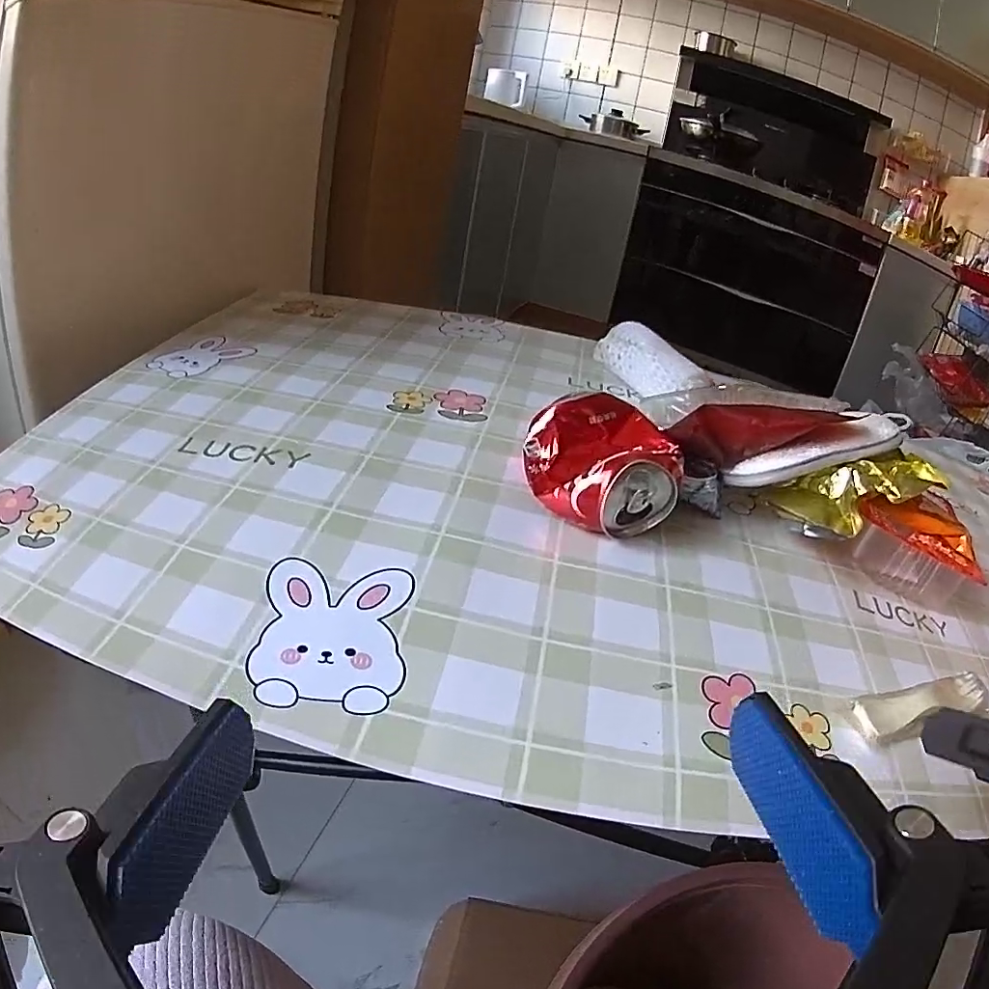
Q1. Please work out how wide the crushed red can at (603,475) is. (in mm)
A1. Side to side, the width of the crushed red can at (603,475) is about 110 mm.

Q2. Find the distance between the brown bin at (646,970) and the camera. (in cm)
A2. The brown bin at (646,970) has a depth from the camera of 36.9 cm.

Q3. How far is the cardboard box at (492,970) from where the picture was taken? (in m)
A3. The distance between the lens and the cardboard box at (492,970) is 0.425 m.

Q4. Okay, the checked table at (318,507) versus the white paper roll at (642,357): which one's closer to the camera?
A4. In the comparison between the checked table at (318,507) and the white paper roll at (642,357), the closer to the camera is the checked table.

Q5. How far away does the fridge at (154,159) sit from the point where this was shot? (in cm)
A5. The camera is separated from the fridge at (154,159) by 45.0 cm.

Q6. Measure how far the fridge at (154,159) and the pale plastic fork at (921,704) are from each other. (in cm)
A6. In the real scene, the fridge at (154,159) and the pale plastic fork at (921,704) are separated by 77.6 cm, point to point.

